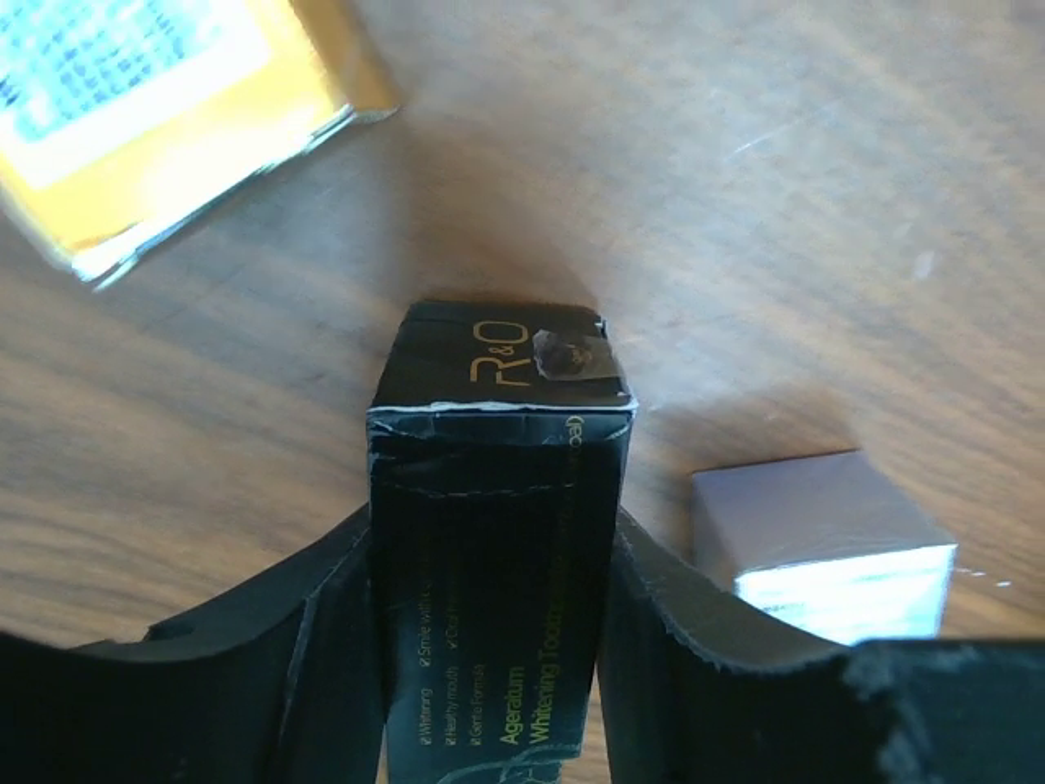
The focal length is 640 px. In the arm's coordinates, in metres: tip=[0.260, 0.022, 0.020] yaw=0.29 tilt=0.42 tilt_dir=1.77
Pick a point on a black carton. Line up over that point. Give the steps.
Black carton: pixel (498, 417)
Where the gripper would land: (497, 502)
Offset right in the image ≈ 0.001 m
Offset up in the image ≈ 0.041 m
Image right, in the arm's axes = (cos(yaw), sin(yaw)) = (cos(0.29), sin(0.29)) = (0.958, 0.286)
Image up, in the arm's axes = (-sin(yaw), cos(yaw)) = (-0.286, 0.958)
Move = offset right × image right + offset up × image up = 0.001 × (0.958, 0.286) + 0.041 × (-0.286, 0.958) = (-0.011, 0.040) m
Target = tip + move = (0.260, 0.022) + (-0.011, 0.040) = (0.249, 0.062) m
Distance to move = √((-0.011)² + 0.040²) = 0.041 m
Lined up before moving (within 0.02 m)? 0.041 ≥ 0.02, so no
